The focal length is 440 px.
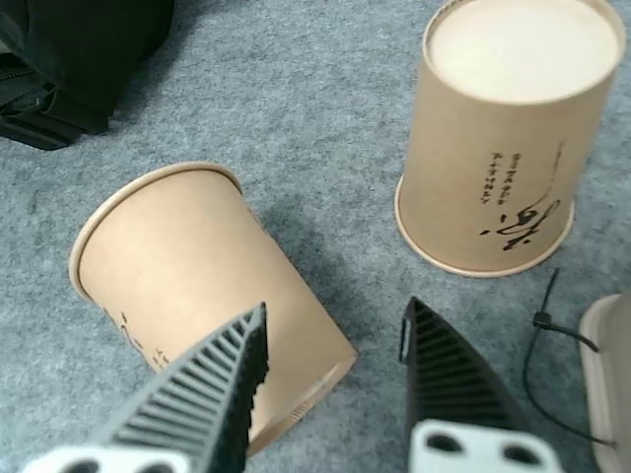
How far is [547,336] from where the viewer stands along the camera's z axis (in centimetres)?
18.4

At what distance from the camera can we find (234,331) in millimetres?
111

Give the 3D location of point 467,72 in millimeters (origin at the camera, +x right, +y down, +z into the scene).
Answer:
(49, -51, 141)

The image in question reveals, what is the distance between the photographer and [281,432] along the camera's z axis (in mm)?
182

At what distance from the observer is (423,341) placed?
10.4cm

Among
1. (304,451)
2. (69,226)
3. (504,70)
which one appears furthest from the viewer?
(69,226)

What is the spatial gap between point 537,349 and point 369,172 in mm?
116

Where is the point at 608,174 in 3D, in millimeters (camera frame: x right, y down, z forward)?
(138, -28, 209)

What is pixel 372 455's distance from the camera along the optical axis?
176mm

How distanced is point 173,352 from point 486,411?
4.16 inches

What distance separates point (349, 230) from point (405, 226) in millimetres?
28

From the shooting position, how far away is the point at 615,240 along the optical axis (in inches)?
7.65

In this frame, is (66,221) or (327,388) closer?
(327,388)

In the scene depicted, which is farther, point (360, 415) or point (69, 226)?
point (69, 226)

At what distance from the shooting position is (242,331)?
4.46 inches

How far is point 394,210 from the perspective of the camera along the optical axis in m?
0.227

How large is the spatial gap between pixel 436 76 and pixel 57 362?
0.706 feet

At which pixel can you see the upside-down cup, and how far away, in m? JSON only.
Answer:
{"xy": [507, 147], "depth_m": 0.147}
